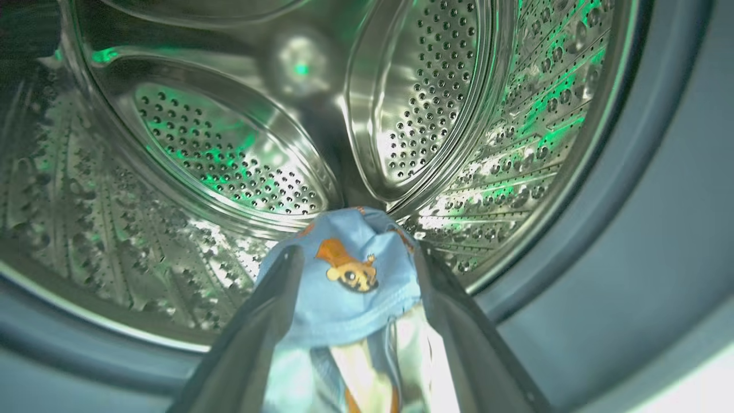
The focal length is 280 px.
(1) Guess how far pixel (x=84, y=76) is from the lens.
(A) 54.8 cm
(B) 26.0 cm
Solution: B
